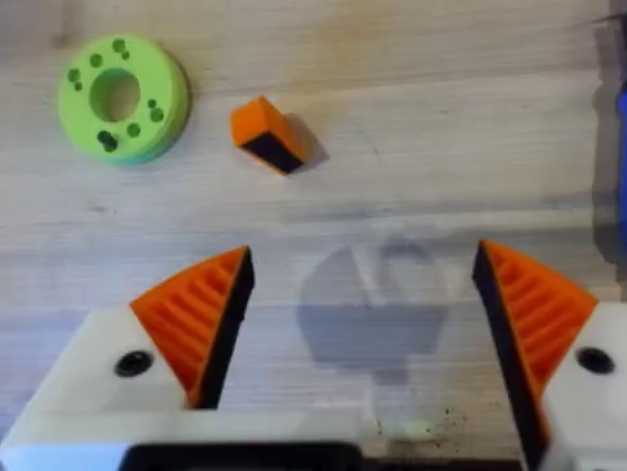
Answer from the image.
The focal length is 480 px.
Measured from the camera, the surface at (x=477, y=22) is 306 mm away.
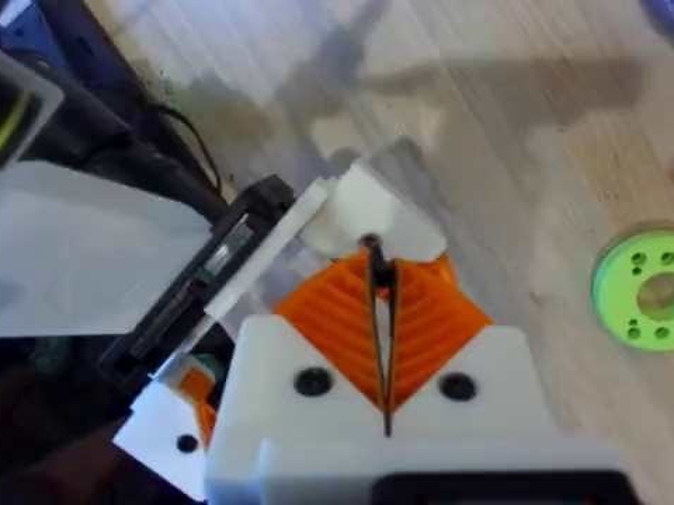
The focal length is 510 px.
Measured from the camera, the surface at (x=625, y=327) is 356 mm away.
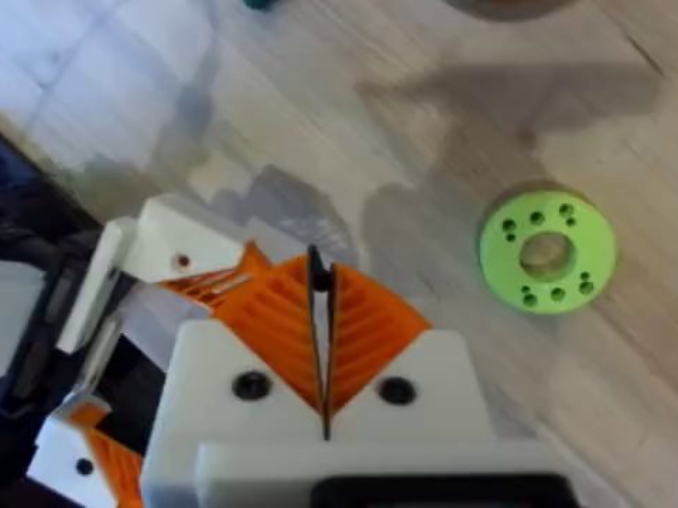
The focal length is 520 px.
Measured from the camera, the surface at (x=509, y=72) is 355 mm away.
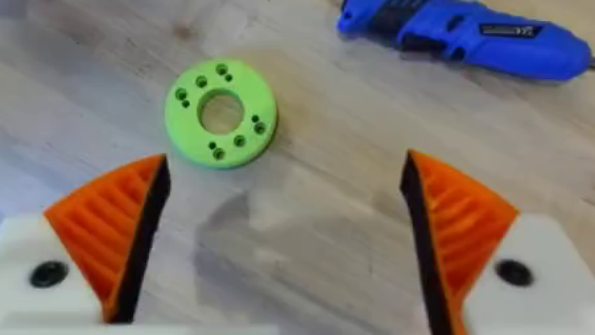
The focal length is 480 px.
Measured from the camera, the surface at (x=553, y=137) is 415 mm away.
